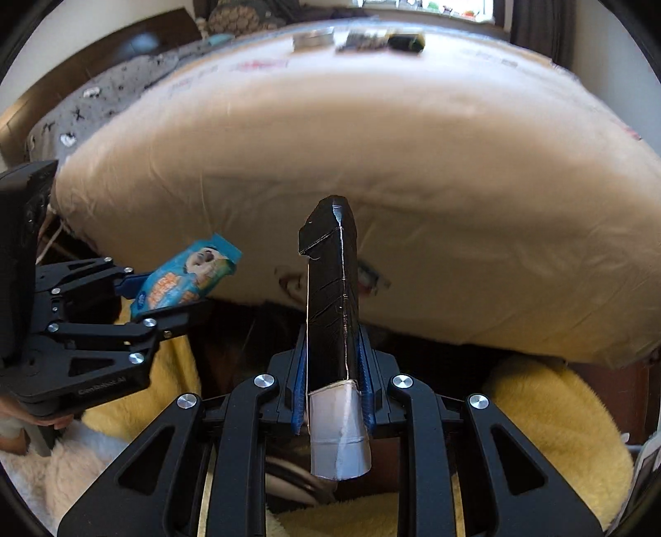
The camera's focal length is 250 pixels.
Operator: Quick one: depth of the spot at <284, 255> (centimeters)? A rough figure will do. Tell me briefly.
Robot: The depth of the spot at <284, 255> is 22 centimeters.
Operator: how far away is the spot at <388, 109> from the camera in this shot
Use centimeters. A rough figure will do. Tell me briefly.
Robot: The estimated depth of the spot at <388, 109> from the camera is 13 centimeters.
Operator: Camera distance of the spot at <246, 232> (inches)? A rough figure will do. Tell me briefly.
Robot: The depth of the spot at <246, 232> is 8 inches.
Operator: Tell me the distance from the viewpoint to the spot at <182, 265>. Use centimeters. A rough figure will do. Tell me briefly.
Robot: The distance from the camera to the spot at <182, 265> is 15 centimeters.
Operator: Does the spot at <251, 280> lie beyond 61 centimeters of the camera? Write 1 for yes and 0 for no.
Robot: 0
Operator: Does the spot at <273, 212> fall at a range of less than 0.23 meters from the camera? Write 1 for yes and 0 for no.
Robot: 1
